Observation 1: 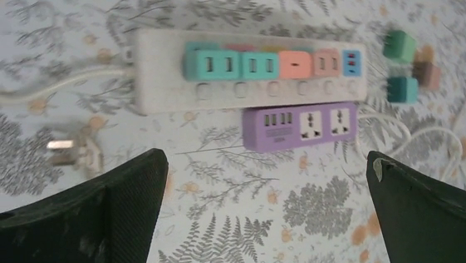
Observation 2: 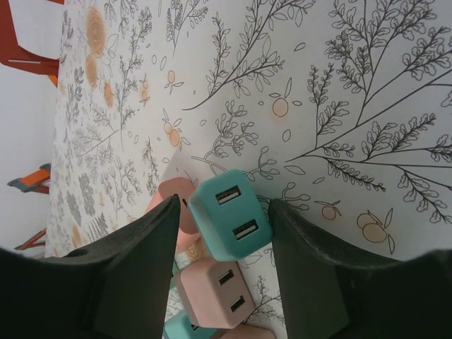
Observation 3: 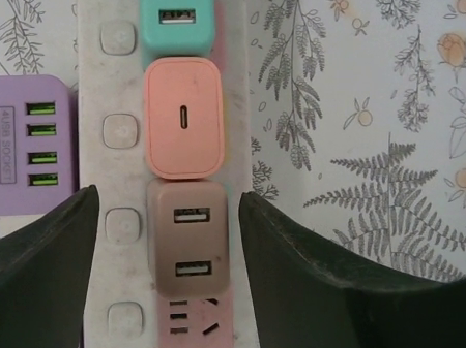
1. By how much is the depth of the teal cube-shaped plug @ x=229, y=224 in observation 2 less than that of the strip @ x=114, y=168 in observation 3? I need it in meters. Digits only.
0.051
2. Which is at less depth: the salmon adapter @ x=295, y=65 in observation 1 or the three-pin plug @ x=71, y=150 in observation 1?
three-pin plug
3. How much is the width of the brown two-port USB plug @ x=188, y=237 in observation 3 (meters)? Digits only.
0.026
